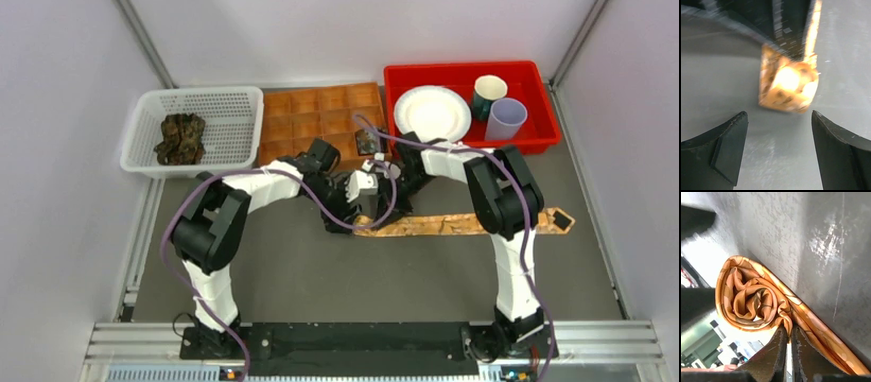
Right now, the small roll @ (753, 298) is 3.1 cm from the gripper tips.
